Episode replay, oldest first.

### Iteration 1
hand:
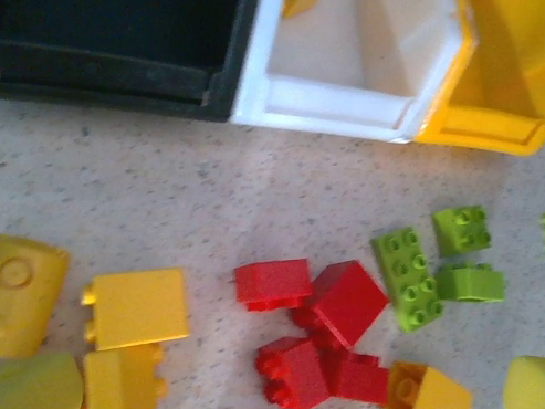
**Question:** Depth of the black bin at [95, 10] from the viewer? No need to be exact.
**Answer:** Its depth is about 24 cm.

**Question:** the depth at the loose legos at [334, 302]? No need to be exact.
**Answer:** That's 23 cm.

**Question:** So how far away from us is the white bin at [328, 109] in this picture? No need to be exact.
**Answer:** It's about 24 cm away.

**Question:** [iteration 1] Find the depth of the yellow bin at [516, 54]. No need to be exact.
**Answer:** That's 33 cm.

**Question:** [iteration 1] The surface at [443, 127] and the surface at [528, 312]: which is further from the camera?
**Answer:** I'd go with the surface at [528, 312].


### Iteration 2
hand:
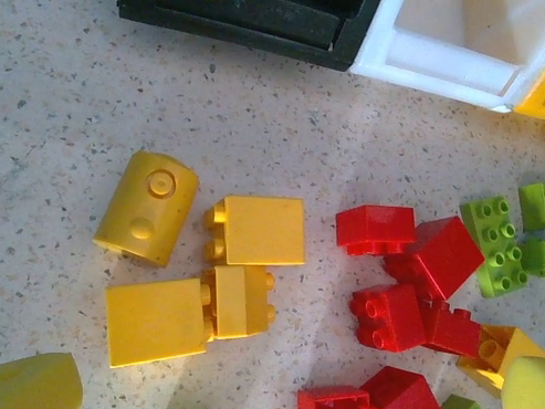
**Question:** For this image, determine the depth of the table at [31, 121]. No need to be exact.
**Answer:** I'd say 20 cm.

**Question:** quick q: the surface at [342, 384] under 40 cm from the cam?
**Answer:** Yes

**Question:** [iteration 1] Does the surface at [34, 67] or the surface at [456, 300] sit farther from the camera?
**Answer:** The surface at [456, 300] is the more distant one.

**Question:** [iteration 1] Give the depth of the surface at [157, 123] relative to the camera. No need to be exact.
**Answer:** 24 cm from the camera.

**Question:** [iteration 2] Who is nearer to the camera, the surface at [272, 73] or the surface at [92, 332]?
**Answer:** It's the surface at [92, 332].

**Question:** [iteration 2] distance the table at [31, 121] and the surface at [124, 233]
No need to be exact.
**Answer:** It's about 7 cm.

